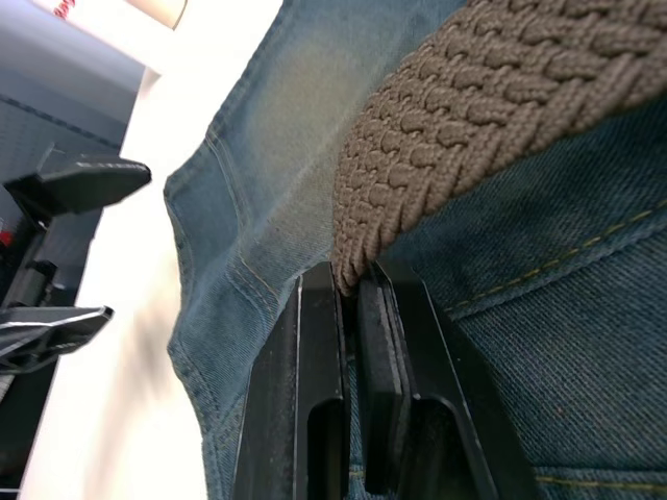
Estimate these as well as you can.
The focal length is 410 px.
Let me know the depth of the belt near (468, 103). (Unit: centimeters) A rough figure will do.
6 cm

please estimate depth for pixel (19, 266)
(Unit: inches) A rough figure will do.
8 in

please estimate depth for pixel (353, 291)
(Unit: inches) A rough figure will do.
3 in

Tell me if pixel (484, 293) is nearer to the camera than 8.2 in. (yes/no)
yes

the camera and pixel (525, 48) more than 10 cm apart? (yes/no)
no

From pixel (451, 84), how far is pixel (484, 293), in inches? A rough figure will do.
2 in

